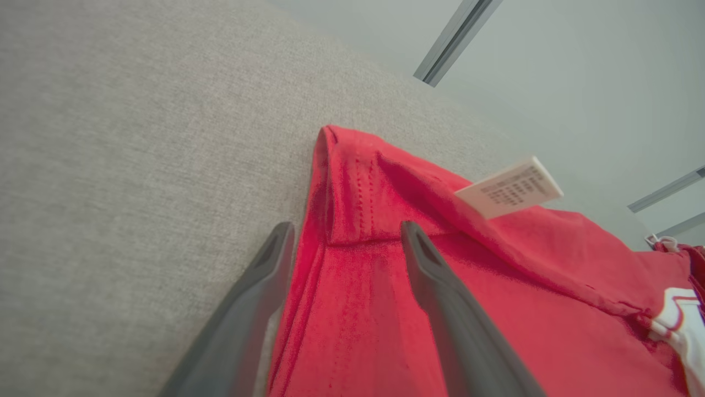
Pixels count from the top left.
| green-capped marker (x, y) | not found |
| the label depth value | 10cm |
